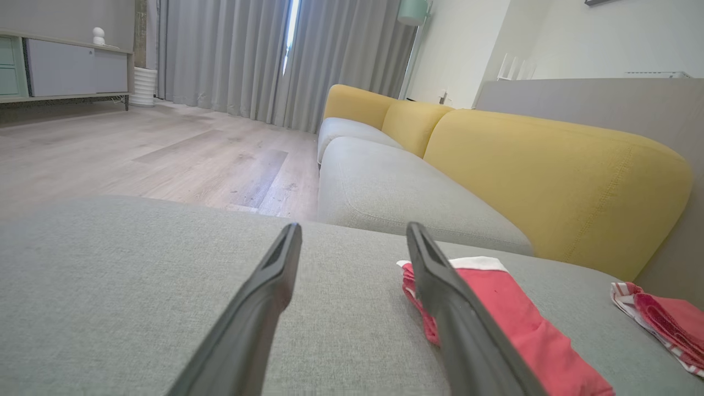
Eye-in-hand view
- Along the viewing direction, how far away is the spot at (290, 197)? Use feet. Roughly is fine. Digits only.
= 5
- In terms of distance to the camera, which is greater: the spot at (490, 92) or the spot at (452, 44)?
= spot at (452, 44)
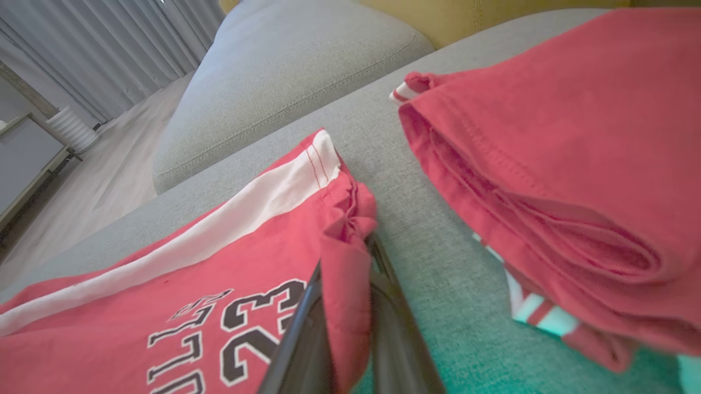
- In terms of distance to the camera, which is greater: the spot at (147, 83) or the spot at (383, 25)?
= spot at (147, 83)
